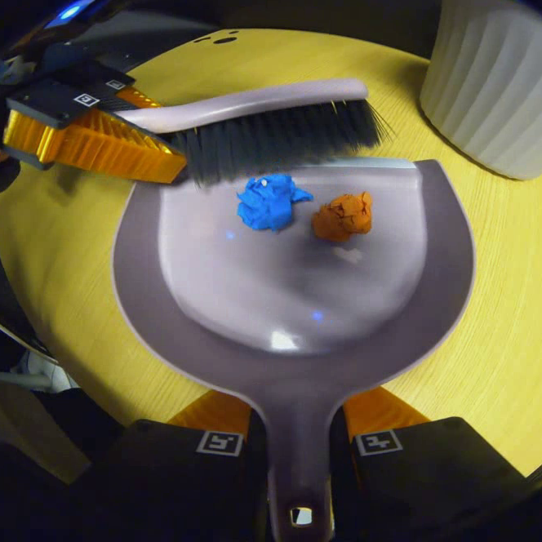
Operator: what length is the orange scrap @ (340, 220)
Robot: 4.0 centimeters.
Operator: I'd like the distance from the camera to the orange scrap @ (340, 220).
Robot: 15.7 centimeters.
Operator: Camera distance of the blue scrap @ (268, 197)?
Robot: 16.4 centimeters.
